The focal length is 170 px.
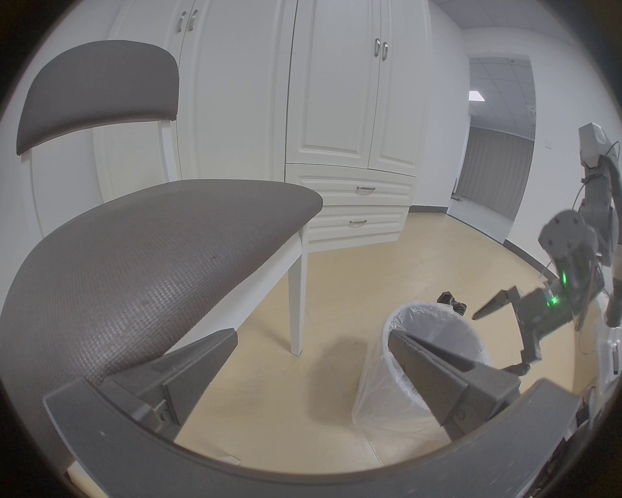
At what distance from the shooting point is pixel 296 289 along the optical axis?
0.292 metres

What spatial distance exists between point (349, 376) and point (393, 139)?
0.996 meters

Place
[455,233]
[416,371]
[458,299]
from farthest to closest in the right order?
1. [455,233]
2. [458,299]
3. [416,371]

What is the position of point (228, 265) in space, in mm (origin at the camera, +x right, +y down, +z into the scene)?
(-43, 8, 83)

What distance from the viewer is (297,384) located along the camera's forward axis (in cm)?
35.8

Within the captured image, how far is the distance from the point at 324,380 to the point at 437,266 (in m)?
0.909

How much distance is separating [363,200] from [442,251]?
0.761 meters

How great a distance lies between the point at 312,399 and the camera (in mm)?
326

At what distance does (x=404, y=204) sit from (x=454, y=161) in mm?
1726

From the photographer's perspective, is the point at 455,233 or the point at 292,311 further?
the point at 455,233

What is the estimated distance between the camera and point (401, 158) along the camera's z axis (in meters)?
0.763

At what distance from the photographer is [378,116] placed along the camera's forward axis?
611mm

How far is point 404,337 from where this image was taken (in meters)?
0.076

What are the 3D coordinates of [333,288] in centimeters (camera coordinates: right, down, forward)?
(9.5, 15.8, 68.1)

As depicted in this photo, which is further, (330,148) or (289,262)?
(330,148)

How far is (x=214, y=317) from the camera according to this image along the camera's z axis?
0.106 metres

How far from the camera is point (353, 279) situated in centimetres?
73.4

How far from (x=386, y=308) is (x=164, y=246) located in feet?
2.225

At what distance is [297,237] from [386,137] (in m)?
0.793

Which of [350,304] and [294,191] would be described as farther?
[350,304]

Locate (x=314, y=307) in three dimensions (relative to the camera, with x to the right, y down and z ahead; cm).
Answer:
(1.5, 20.7, 59.0)

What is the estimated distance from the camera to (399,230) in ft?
3.423

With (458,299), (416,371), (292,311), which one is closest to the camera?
(416,371)
